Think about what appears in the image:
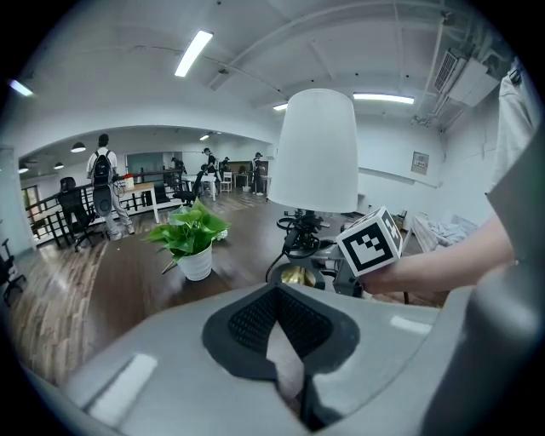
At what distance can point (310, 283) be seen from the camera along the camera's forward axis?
294 millimetres

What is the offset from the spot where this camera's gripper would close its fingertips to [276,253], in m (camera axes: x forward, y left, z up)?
(0.343, -0.003, -0.070)

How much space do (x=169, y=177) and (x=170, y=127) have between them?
4.728 ft

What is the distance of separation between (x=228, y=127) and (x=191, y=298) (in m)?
4.561

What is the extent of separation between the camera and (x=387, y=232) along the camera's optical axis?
0.410ft

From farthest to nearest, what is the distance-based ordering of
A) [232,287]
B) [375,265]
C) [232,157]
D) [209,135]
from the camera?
[232,157] > [209,135] > [232,287] > [375,265]

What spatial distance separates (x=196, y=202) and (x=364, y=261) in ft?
1.068

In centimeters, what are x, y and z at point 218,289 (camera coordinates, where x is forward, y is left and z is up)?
(28.3, 13.6, -17.7)

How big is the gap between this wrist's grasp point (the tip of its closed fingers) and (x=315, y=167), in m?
0.128

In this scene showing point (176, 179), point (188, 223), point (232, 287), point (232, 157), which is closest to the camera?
point (188, 223)

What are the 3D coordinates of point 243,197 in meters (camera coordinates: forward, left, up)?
(4.415, 1.057, 0.771)

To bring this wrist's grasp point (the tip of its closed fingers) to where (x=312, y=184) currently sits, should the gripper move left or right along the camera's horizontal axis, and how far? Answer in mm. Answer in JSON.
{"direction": "right", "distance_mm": 39}

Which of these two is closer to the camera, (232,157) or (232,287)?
(232,287)

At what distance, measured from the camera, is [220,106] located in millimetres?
2931

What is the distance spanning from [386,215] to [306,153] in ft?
0.437

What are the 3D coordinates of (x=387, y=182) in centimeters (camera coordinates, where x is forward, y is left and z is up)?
(268.8, -303.7, 96.9)

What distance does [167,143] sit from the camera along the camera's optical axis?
323.4 centimetres

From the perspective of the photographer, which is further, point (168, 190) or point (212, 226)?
point (168, 190)

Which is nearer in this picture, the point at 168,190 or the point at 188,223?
the point at 188,223

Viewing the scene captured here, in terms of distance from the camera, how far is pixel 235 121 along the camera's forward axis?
11.241 ft

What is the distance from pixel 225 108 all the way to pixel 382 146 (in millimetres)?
4563

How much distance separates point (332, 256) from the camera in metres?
0.191

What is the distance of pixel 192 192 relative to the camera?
260.7 centimetres

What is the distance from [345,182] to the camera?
0.147 meters

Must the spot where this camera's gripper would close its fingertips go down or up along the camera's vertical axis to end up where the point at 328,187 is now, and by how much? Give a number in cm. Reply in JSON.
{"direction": "up", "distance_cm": 9.2}

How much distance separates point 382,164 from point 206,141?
18.751ft

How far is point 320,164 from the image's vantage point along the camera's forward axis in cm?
14.2
